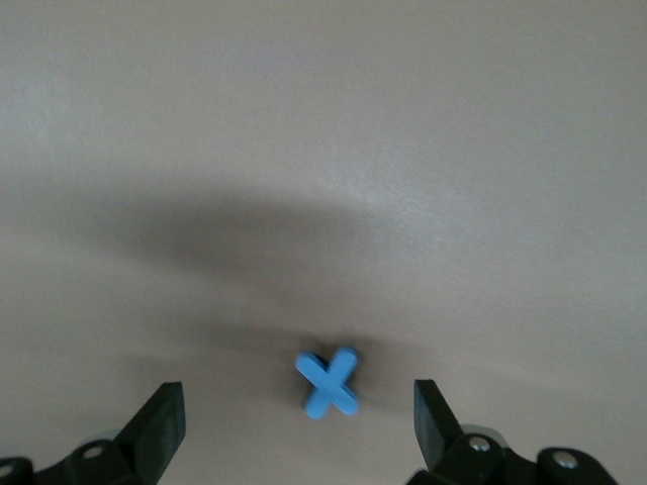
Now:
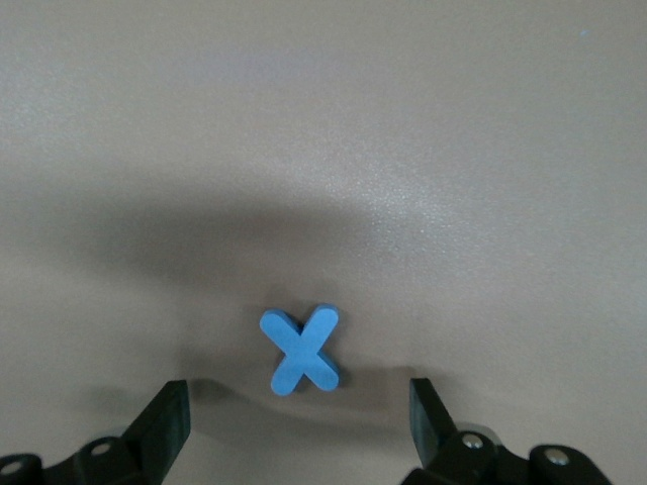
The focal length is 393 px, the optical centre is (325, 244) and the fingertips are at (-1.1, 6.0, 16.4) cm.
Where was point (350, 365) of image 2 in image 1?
[367, 392]
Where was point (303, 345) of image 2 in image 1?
[329, 380]
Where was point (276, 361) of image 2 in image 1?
[307, 391]
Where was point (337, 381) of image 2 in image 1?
[357, 406]
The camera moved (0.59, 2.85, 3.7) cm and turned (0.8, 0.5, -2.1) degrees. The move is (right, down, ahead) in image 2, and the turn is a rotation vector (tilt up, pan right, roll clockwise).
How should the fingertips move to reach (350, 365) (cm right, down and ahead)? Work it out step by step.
Match in image 1: (367, 392)
Lens distortion: small
With the camera's turn undone = (367, 392) rotated by (-0.8, -0.5, 2.1) degrees = (358, 400)
Disparity in y = 400 − 365 = 35 px
Pixels from centre = 400 − 244 = 156 px
Depth = (focal length × move down − pixels from centre × move ahead) / disparity = (393 × 2.85 − 156 × 3.7) / 35 = (1120.05 − 577.2) / 35 = 542.85 / 35 = 15.5 cm
Right of the camera = (x − centre x) × depth / focal length = (350 − 325) × 15.5 / 393 = 1.0 cm
Down from the camera = (y − centre y) × depth / focal length = (365 − 244) × 15.5 / 393 = 4.8 cm
From the fingertips = (right, down, depth) − fingertips = (1.0, 4.8, 15.5) − (-1.1, 6.0, 16.4) = (2.1, -1.2, -0.9) cm
Is that point where the fingertips would close? maybe
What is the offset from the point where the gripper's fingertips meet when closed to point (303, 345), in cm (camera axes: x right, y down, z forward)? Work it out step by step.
Match in image 1: (329, 380)
Lens distortion: small
With the camera's turn undone = (329, 380) rotated by (-0.8, -0.5, 2.1) degrees = (320, 386)
Disparity in y = 386 − 345 = 41 px
Pixels from centre = 386 − 244 = 142 px
Depth = (focal length × move down − pixels from centre × move ahead) / disparity = (393 × 2.85 − 142 × 3.7) / 41 = (1120.05 − 525.4) / 41 = 594.65 / 41 = 14.5 cm
Right of the camera = (x − centre x) × depth / focal length = (303 − 325) × 14.5 / 393 = -0.8 cm
Down from the camera = (y − centre y) × depth / focal length = (345 − 244) × 14.5 / 393 = 3.7 cm
From the fingertips = (right, down, depth) − fingertips = (-0.8, 3.7, 14.5) − (-1.1, 6.0, 16.4) = (0.3, -2.3, -1.9) cm
Is that point where the fingertips would close? no
